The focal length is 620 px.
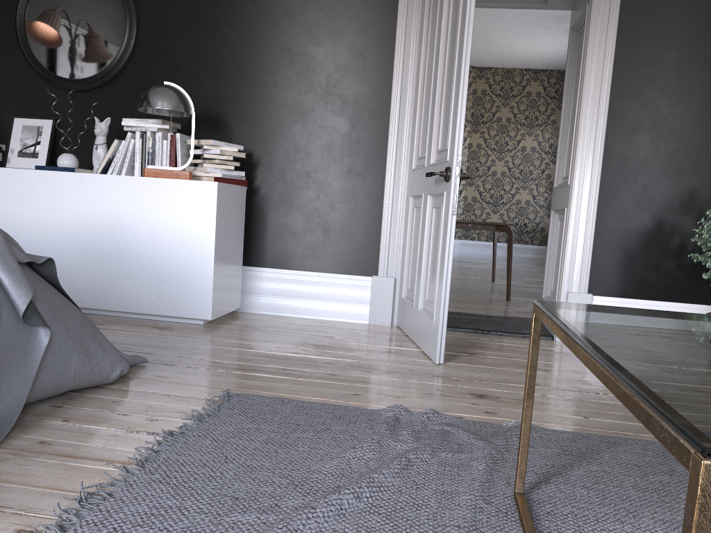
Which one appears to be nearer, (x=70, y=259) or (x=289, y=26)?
(x=70, y=259)

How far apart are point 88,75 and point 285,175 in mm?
1589

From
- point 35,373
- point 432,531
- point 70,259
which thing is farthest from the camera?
point 70,259

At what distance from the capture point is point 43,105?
4.47 meters

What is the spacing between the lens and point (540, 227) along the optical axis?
12.8m

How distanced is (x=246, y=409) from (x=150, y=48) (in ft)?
10.2

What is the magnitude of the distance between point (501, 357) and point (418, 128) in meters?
1.57

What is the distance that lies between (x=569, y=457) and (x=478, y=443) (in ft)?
0.99

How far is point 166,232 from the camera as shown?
3.75 meters

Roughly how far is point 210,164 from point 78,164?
0.98 metres

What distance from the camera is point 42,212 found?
3.85 meters

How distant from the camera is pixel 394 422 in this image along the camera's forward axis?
2233mm

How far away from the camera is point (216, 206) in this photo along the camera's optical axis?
3689 millimetres

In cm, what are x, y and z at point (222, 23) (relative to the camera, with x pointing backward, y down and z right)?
(-423, -175, -91)

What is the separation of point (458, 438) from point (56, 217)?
2.95 m

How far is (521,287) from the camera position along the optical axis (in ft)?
24.3

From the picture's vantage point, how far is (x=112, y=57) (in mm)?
4333

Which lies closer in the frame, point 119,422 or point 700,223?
point 119,422

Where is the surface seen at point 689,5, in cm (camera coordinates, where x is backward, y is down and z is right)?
(-382, -170, 207)

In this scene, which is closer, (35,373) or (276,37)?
(35,373)

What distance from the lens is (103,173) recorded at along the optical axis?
13.5ft

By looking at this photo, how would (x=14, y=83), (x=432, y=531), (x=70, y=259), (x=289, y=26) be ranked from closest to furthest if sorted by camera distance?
(x=432, y=531) → (x=70, y=259) → (x=289, y=26) → (x=14, y=83)

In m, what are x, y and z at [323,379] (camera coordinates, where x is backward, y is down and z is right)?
(-2.78, 0.46, -0.15)
